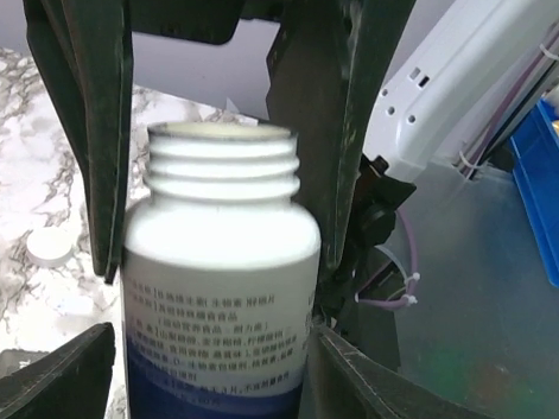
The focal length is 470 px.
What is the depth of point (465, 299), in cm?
52.6
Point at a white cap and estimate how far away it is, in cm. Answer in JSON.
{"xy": [49, 245], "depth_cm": 41.5}
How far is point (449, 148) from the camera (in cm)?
70.3
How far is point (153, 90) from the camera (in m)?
0.63
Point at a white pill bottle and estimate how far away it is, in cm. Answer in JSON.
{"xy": [220, 265], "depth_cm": 9.2}
